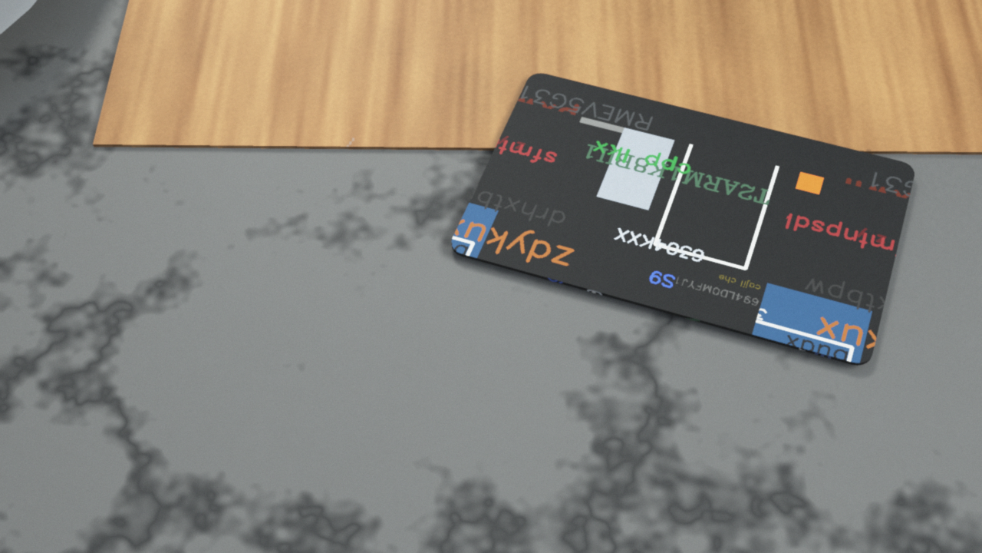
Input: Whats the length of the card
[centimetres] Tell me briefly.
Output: Approximately 8.6 cm.
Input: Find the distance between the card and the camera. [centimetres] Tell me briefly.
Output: It's about 29.4 cm away.
